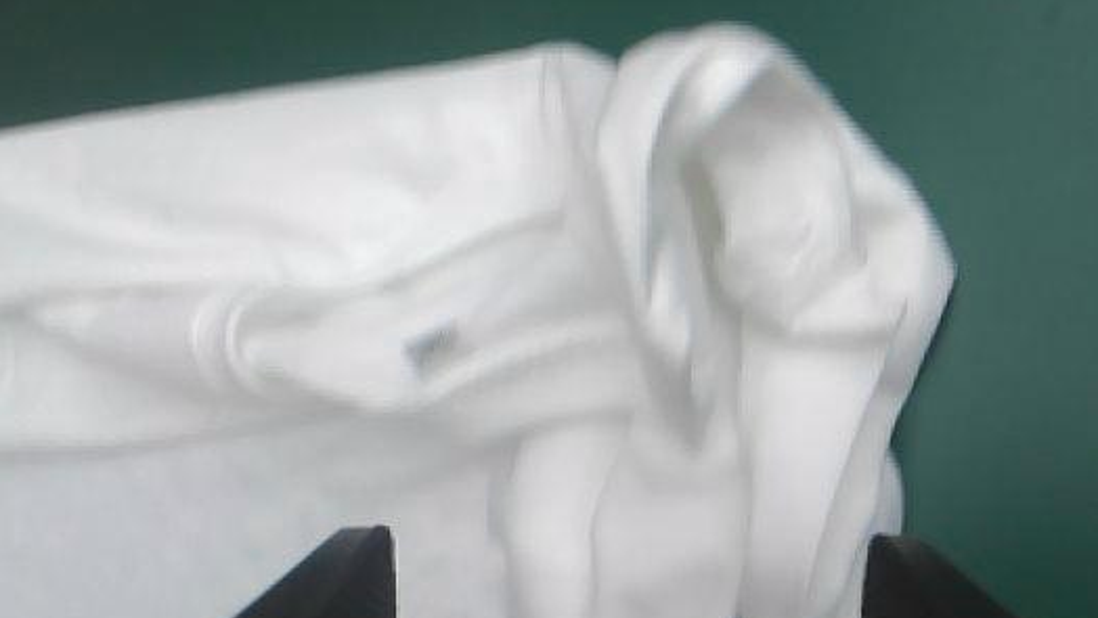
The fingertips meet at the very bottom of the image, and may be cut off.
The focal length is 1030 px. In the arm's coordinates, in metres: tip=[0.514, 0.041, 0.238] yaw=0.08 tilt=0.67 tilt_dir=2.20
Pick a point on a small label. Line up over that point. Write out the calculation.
Small label: at (432, 346)
Going straight down, the gripper lands at: (828, 575)
Offset right in the picture: about -0.115 m
Offset up in the picture: about 0.061 m
Picture right, in the arm's axes = (cos(yaw), sin(yaw)) = (cos(0.08), sin(0.08)) = (0.997, 0.080)
Picture up, in the arm's axes = (-sin(yaw), cos(yaw)) = (-0.080, 0.997)
Move = offset right * picture right + offset up * picture up = -0.115 * (0.997, 0.080) + 0.061 * (-0.080, 0.997) = (-0.120, 0.052) m
Target = tip + move = (0.514, 0.041) + (-0.120, 0.052) = (0.394, 0.093) m
Distance to move = sqrt((-0.120)^2 + 0.052^2) = 0.131 m
Lined up before the move (within 0.02 m)? 0.131 >= 0.02, so no
